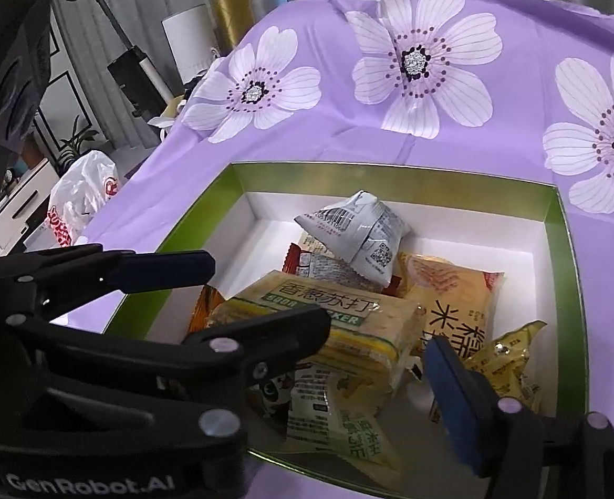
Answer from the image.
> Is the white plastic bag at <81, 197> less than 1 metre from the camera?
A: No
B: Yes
B
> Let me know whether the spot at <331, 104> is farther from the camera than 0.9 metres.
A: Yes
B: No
B
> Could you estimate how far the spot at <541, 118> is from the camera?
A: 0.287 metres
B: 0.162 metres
A
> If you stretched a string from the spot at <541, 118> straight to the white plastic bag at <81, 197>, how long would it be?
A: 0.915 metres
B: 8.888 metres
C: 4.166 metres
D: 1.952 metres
A
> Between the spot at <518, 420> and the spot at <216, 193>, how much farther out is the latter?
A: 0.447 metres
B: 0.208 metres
B
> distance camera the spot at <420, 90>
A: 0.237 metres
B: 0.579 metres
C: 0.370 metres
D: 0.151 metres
C
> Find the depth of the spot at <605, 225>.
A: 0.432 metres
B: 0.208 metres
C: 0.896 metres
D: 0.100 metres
B
